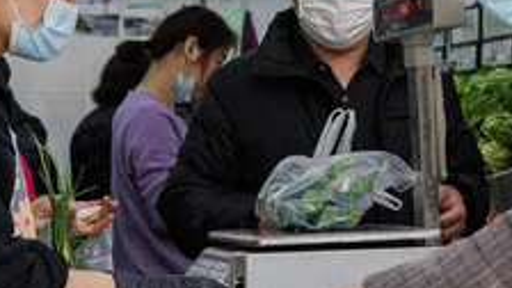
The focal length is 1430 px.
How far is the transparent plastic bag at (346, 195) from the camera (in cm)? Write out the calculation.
Edge pixels: (257, 195), (414, 185)
Actual size ≈ 27.7 cm
Apparent size = √((414 - 257)² + (195 - 185)²) = 157 px
Distance from the camera = focal length · actual size / apparent size = 1430 · 27.7 / 157 = 252.3 cm
